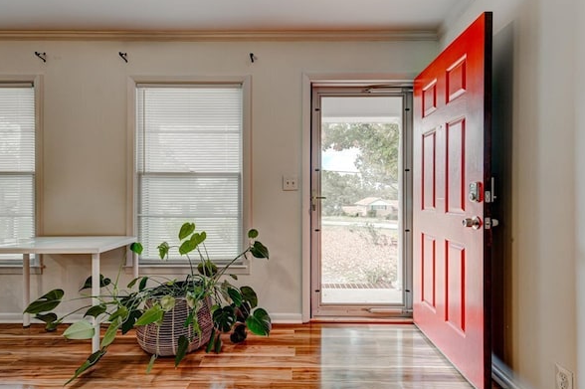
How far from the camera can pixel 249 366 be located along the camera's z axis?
6.60ft

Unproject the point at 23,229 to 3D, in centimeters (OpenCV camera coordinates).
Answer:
(-213, 28, 271)

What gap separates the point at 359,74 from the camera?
270 cm

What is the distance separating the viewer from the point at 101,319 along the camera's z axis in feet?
7.84

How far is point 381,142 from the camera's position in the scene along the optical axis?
2.85 metres

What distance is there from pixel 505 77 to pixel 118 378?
2.66 metres

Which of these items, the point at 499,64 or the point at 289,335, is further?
the point at 289,335

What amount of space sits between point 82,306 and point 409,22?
333 centimetres

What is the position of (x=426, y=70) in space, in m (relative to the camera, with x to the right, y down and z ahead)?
(0.93, -0.86, 2.37)

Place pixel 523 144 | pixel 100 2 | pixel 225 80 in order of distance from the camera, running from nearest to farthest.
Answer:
pixel 523 144 < pixel 100 2 < pixel 225 80

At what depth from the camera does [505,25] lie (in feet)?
5.93

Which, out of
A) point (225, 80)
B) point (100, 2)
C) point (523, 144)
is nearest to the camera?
point (523, 144)

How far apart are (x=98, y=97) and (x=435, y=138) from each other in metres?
2.53

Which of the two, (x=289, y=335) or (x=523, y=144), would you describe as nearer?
(x=523, y=144)

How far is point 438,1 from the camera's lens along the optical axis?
2.27m

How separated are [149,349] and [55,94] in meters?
2.09

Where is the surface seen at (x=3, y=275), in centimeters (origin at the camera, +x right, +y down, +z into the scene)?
(-227, 63, 267)

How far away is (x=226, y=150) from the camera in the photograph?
273 centimetres

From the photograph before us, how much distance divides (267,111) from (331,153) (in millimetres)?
631

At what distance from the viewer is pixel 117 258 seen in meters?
2.70

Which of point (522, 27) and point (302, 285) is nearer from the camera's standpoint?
point (522, 27)

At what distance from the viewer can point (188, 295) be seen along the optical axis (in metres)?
2.19

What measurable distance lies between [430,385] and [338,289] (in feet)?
3.71
